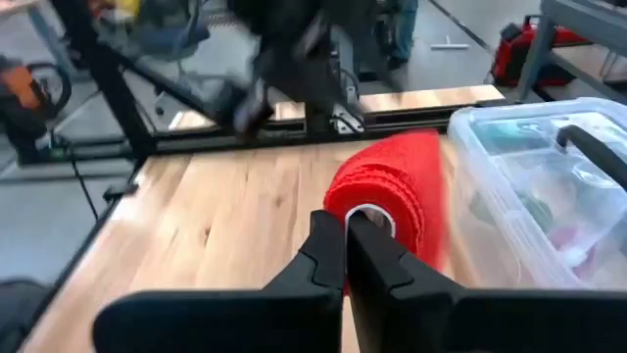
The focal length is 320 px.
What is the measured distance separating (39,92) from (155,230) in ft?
10.02

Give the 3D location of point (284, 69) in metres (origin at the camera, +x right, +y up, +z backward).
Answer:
(-0.019, 0.072, -0.215)

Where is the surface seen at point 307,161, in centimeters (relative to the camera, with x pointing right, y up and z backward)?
(-1.0, 2.4, -59.0)

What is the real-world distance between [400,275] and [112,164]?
0.74 metres

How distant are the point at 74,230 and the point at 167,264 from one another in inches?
62.73

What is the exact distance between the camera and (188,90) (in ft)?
1.89

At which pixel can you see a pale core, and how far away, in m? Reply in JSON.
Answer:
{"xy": [370, 220], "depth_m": 0.099}

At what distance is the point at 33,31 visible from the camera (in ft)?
9.86

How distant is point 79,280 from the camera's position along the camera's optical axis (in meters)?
0.43

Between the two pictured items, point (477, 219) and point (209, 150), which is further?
point (209, 150)

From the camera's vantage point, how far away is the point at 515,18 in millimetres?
3374

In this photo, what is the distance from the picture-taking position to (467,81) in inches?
97.14

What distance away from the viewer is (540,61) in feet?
5.75

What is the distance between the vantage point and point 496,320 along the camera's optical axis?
34 mm

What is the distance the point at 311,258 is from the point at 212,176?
21.47 inches

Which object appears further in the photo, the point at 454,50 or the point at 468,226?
the point at 454,50

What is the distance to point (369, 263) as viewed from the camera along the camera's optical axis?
0.231 feet

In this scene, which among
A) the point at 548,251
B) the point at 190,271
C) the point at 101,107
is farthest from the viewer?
the point at 101,107
